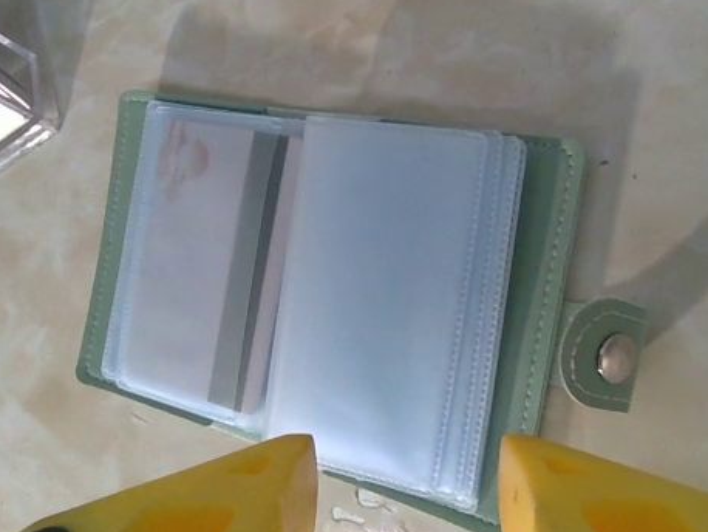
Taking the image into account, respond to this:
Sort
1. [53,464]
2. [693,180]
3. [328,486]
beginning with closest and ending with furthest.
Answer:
[693,180] < [328,486] < [53,464]

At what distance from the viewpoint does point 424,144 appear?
16.1 cm

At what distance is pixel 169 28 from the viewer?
21.9cm

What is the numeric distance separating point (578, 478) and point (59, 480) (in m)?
0.224

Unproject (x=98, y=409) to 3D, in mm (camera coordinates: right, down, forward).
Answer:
(-93, 52, 233)

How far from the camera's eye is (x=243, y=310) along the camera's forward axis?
189 mm

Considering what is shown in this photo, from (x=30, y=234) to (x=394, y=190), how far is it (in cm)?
16.7

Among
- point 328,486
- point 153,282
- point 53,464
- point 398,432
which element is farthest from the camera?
point 53,464

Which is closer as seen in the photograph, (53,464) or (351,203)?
(351,203)

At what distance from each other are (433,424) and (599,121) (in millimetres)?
89

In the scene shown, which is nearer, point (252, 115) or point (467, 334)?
point (467, 334)

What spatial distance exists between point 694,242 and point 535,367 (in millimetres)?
49

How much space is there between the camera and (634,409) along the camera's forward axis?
0.145 meters

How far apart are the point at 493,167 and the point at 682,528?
4.03 inches

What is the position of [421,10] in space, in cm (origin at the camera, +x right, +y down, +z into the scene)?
(2.0, -7.4, 17.2)

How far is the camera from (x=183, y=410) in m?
0.210

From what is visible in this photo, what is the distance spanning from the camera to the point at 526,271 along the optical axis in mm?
155

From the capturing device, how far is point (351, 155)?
0.170m

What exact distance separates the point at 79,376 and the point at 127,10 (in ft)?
0.443

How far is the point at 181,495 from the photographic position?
75 millimetres

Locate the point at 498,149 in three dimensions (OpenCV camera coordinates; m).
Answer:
(0.037, -0.030, 0.152)

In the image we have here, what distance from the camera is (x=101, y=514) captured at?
0.233ft

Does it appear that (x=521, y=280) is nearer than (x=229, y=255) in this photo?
Yes
